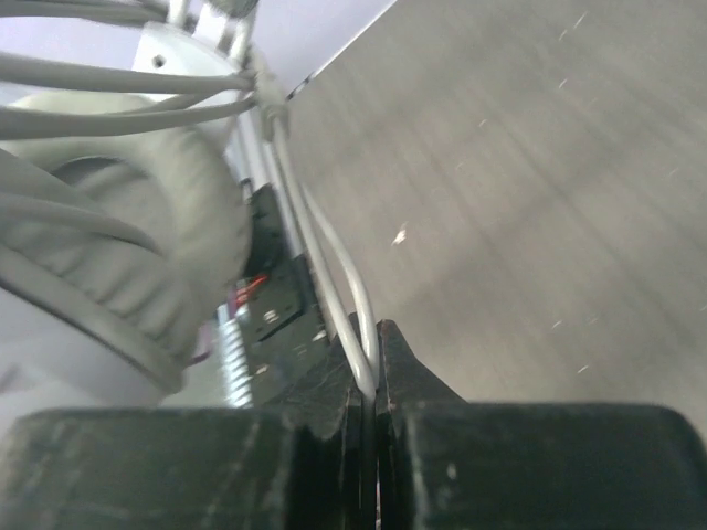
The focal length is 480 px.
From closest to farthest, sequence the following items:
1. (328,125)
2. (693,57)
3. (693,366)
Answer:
(693,366), (693,57), (328,125)

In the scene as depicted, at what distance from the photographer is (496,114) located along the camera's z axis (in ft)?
1.384

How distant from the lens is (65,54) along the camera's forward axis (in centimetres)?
62.9

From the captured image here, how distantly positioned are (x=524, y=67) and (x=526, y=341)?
25.3 cm

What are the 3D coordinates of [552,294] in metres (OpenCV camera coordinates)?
(0.140, 0.020, 0.326)

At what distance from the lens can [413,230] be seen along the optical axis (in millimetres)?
428

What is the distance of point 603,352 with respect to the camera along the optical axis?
11.42 inches

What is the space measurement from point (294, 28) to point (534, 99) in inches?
16.05

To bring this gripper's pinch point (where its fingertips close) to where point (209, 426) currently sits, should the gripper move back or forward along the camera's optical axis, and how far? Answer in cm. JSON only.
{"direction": "back", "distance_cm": 11.5}

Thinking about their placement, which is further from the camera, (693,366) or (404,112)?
(404,112)

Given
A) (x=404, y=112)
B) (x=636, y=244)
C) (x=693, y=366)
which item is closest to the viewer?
(x=693, y=366)

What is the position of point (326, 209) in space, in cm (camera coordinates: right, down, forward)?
(-2.8, -6.0, 51.7)

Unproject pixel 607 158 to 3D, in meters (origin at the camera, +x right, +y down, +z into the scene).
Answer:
(0.186, -0.078, 0.339)

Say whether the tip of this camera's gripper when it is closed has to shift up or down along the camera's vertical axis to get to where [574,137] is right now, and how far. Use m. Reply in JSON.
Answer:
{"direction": "up", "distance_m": 0.119}

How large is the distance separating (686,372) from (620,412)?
287mm

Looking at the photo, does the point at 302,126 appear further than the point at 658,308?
Yes

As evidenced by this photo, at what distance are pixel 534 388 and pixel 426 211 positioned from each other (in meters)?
0.184

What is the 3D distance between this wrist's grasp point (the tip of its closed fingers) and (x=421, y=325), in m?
0.242

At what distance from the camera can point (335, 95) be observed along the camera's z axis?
593mm

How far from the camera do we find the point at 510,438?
33 millimetres

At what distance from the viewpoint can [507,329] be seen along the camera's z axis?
13.24 inches

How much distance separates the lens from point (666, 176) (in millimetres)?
308

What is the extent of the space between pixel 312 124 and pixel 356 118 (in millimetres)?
75

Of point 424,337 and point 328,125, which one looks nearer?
point 424,337

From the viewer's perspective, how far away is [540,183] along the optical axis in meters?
0.367

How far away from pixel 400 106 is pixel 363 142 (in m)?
0.054

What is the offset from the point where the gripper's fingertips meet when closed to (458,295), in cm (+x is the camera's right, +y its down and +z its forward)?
(7.8, 0.4, 22.4)
